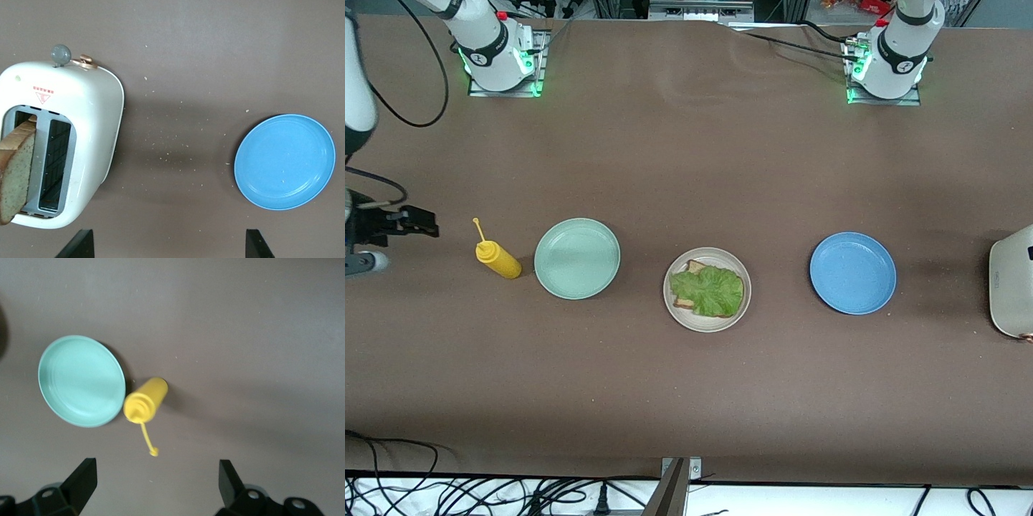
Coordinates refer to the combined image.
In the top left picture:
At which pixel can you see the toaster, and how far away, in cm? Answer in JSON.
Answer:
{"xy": [55, 150], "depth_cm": 37.0}

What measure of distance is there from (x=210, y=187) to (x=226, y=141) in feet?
0.341

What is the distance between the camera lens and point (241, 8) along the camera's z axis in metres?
0.439

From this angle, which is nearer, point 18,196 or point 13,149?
point 13,149

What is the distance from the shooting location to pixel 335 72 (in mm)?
462

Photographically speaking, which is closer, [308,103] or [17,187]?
[17,187]

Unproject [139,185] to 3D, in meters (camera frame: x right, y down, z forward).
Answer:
(-0.065, 0.115, 0.519)

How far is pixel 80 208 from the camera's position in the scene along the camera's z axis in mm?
362

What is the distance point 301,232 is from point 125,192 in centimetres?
39.4

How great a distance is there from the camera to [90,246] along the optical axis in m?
0.147

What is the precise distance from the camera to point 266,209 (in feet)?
1.743

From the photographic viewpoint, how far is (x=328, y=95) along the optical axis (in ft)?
1.550

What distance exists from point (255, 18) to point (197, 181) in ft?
1.052

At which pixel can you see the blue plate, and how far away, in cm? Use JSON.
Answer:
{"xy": [284, 162], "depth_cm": 49.9}

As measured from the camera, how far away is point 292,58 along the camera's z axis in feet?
1.500

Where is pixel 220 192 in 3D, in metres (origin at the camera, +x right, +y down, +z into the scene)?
(0.099, 0.131, 0.522)

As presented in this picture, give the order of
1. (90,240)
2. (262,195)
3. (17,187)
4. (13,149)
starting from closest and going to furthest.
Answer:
(90,240)
(13,149)
(17,187)
(262,195)

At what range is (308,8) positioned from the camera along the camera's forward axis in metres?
0.437

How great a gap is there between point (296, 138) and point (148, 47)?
325 millimetres
